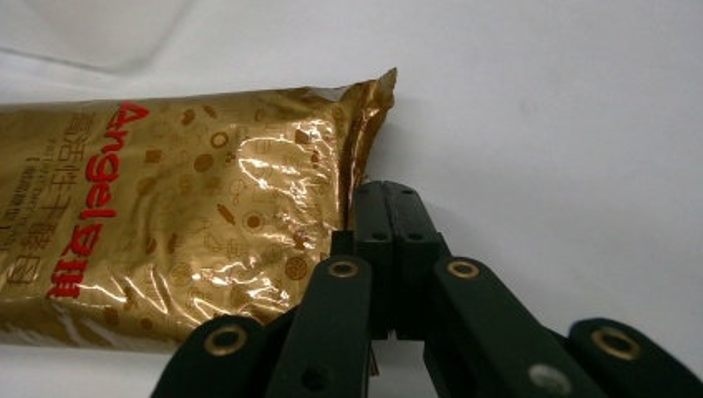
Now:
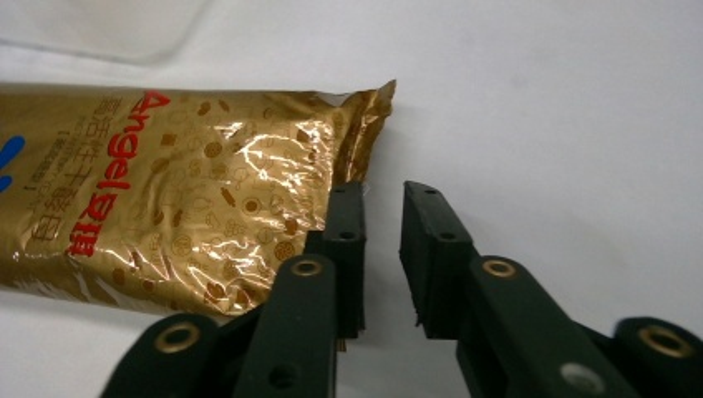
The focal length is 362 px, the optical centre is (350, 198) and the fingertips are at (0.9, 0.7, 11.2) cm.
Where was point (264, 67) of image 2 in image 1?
[248, 72]
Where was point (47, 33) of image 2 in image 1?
[5, 40]
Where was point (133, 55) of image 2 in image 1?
[103, 63]
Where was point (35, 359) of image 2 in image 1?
out of view
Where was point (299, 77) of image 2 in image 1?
[289, 76]
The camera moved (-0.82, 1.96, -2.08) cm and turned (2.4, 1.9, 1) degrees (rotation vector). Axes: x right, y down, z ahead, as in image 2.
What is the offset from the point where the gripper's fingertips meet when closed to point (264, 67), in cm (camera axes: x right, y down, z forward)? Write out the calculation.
Same point in image 1: (248, 72)
Lens distortion: small
Corrected for the turn = (248, 72) rotated by (-2.4, -1.9, -1) degrees = (234, 89)
Disparity in x = 234 - 264 = -30 px
Pixels from centre = 234 - 350 = -116 px
Depth = (focal length * move right - pixels from centre * move ahead) / disparity = (362 * (-0.82) - (-116) * (-2.08)) / (-30) = (-296.84 - 241.28) / (-30) = -538.12 / (-30) = 17.9 cm
Right of the camera = (x - centre x) * depth / focal length = (264 - 350) * 17.9 / 362 = -4.3 cm
Down from the camera = (y - centre y) * depth / focal length = (67 - 198) * 17.9 / 362 = -6.5 cm
From the fingertips = (right, down, depth) - fingertips = (-4.3, -6.5, 17.9) - (0.9, 0.7, 11.2) = (-5.2, -7.2, 6.7) cm
If I closed now, would that point be between the fingertips? no
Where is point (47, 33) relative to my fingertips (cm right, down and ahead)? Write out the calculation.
Same point in image 1: (5, 40)
Lens distortion: small
Corrected for the turn = (5, 40) rotated by (-2.4, -1.9, -1) degrees = (-15, 59)
Disparity in x = -15 - 47 = -62 px
Pixels from centre = -15 - 350 = -365 px
Depth = (focal length * move right - pixels from centre * move ahead) / disparity = (362 * (-0.82) - (-365) * (-2.08)) / (-62) = (-296.84 - 759.2) / (-62) = -1056.04 / (-62) = 17.0 cm
Right of the camera ≈ -14.4 cm
Down from the camera ≈ -7.9 cm
From the fingertips = (right, down, depth) - fingertips = (-14.4, -7.9, 17.0) - (0.9, 0.7, 11.2) = (-15.3, -8.6, 5.8) cm
If I closed now, would that point be between the fingertips? no
